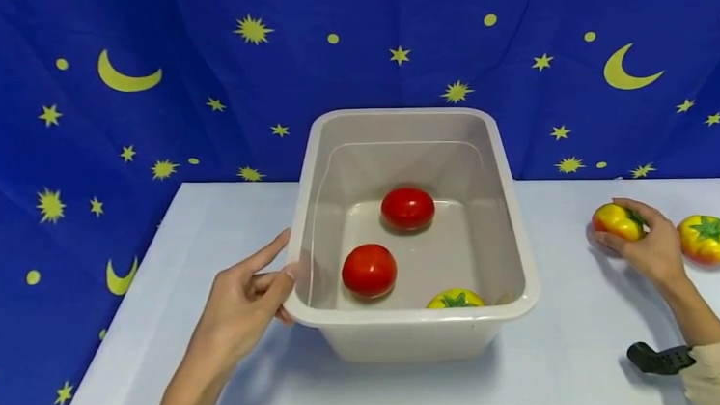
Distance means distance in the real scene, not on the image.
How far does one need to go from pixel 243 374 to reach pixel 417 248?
0.897 feet

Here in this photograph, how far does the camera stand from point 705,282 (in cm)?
56.2

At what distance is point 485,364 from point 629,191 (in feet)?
1.301

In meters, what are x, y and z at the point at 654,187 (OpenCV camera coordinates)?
(0.468, -0.025, 0.677)

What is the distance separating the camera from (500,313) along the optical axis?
0.385m

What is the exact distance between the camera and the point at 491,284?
0.565 m

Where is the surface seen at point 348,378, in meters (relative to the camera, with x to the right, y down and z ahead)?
(-0.011, 0.218, 0.518)

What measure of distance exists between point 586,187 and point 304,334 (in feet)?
1.615

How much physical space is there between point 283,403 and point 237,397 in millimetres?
51

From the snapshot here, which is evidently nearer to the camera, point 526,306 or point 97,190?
point 526,306

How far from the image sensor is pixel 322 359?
21.12 inches

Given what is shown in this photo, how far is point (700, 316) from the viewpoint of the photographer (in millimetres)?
439

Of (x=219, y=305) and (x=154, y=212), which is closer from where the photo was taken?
(x=219, y=305)

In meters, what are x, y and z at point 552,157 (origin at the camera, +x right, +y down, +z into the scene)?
(0.296, -0.077, 0.673)

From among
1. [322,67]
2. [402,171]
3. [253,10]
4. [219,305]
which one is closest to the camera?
[219,305]

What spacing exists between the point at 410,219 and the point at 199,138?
333 mm

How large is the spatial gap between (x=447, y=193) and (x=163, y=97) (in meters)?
0.416

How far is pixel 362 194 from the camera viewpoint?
69.2 centimetres

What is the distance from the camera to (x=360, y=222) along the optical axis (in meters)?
0.676

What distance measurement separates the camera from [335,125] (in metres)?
0.591

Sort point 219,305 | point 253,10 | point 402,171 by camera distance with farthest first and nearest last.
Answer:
1. point 402,171
2. point 253,10
3. point 219,305

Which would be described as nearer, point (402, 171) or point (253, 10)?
point (253, 10)

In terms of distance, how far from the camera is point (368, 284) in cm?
56.1
